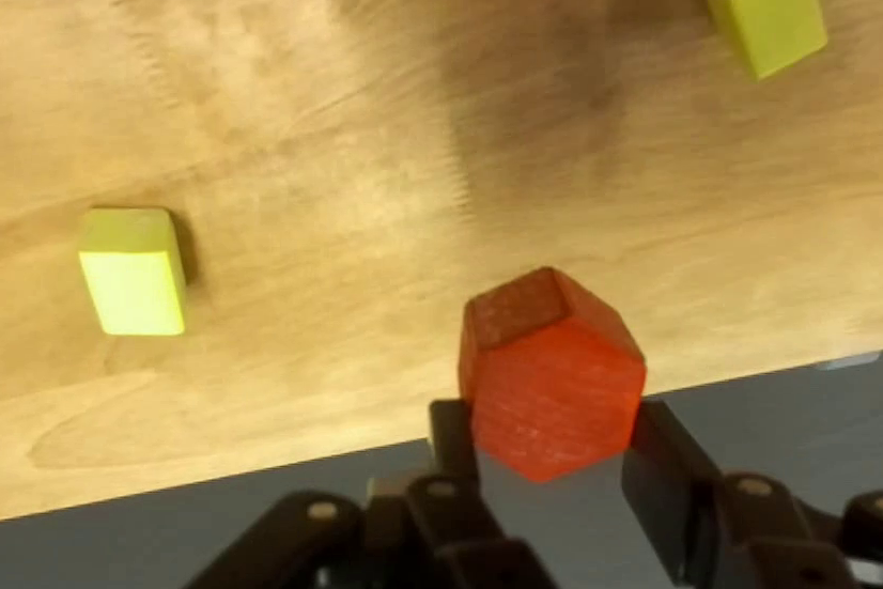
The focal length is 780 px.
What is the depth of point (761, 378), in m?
0.328
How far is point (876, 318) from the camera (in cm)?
30.4
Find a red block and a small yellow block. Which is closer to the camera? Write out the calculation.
Red block: pixel (552, 360), depth ≈ 15.5 cm
Small yellow block: pixel (129, 248), depth ≈ 25.4 cm
Depths: 15.5 < 25.4
Closer to the camera: red block
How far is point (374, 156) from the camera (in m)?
0.260
